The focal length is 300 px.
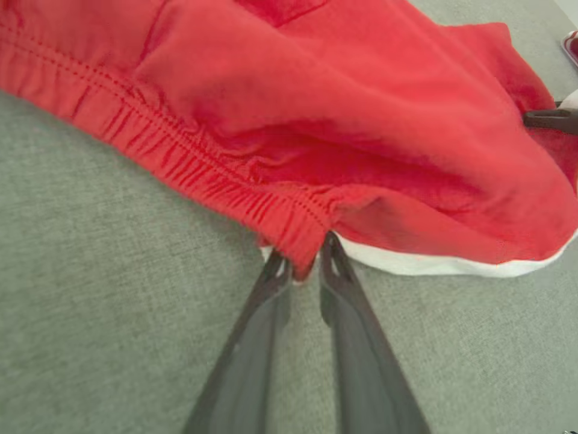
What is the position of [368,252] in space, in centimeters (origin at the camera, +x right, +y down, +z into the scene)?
(3.1, 1.4, 11.5)

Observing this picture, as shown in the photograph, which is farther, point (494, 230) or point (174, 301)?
point (494, 230)

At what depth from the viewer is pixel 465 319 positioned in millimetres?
130

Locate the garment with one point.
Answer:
[339,121]

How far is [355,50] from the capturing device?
0.13m

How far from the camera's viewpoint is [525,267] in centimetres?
14.4

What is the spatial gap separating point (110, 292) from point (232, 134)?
63 millimetres

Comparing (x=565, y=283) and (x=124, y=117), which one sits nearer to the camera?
(x=124, y=117)

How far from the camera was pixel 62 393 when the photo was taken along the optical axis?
78 mm

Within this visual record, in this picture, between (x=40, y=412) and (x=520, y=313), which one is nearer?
(x=40, y=412)

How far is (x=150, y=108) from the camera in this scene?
9.7 centimetres

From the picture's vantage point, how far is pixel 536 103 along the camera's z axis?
19.1 centimetres

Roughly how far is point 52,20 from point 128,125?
4.0 centimetres

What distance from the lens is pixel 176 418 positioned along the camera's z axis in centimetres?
8.5

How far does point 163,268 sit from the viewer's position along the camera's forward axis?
93 millimetres

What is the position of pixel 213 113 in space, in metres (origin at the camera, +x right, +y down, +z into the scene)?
(-0.025, -0.035, 0.099)

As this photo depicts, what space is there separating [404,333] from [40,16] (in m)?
0.17

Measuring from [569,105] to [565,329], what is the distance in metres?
0.15
